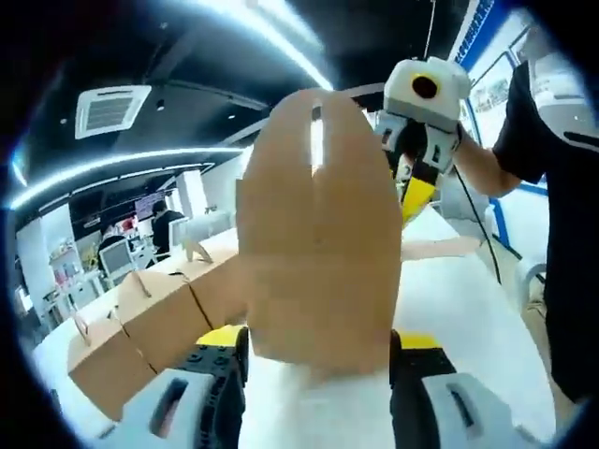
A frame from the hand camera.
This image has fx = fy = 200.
**Estimate how far the brown paper box seen at (316, 253) lies from pixel (241, 182) in the physical scene. Roughly is fine.**
Approximately 51 mm.

**How far into the scene is the white worktop seen at (459, 309), counting from the camera? Roughly is fine.**
Approximately 165 mm.

**distance camera the brown paper box seen at (316, 253)
Roughly is fine.**
Approximately 88 mm.

**i need the depth for pixel (276, 122)
Roughly is fine.**
Approximately 84 mm.

**At what distance from the camera does pixel (332, 229) appear? Roughly is fine.**
Approximately 85 mm.

**How far away from the viewer does pixel (455, 294) sit? Roughly is fine.**
Approximately 191 mm.

